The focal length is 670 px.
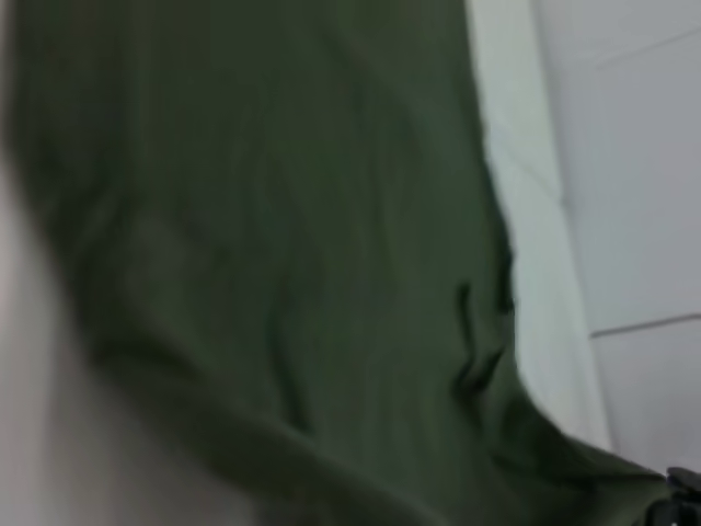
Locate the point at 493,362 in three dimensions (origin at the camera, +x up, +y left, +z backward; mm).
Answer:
(-77, -122, -540)

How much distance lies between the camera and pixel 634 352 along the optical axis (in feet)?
2.884

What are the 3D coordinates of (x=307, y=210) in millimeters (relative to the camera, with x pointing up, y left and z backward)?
(30, 19, -360)

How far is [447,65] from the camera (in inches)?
25.03

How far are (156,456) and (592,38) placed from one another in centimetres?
93.9

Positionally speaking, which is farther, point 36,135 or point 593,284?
point 593,284

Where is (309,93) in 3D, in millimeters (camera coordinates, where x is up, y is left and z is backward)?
(102, 20, -394)

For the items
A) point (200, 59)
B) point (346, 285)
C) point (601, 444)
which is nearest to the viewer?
point (200, 59)

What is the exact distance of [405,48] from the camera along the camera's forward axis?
54.9 centimetres

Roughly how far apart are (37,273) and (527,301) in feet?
1.888

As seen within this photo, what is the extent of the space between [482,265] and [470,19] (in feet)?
1.091

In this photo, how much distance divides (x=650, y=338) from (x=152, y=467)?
2.567 ft

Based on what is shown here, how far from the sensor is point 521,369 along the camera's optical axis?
0.634 meters

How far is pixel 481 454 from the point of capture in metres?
0.487

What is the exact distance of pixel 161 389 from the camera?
0.249 meters

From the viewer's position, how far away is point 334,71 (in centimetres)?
42.9

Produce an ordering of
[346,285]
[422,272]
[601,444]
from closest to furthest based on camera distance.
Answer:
[346,285] < [422,272] < [601,444]

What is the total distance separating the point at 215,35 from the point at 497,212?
0.392 m

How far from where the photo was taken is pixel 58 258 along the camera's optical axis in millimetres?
231

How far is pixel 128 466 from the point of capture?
0.235m

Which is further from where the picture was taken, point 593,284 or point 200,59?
point 593,284

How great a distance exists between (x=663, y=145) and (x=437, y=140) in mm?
488

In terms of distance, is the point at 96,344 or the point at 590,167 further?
the point at 590,167
